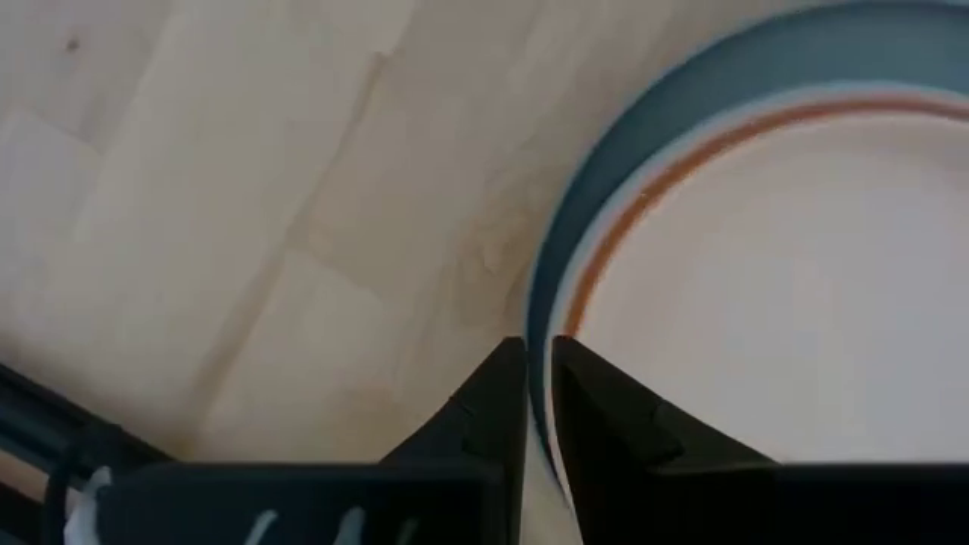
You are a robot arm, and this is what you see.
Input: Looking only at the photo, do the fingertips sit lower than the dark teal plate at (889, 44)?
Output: yes
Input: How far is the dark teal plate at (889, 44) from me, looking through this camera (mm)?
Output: 192
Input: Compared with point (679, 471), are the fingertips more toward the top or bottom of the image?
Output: top
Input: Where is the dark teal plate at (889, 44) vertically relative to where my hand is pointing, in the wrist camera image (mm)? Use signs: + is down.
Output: -77
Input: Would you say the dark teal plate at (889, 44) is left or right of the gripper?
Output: right
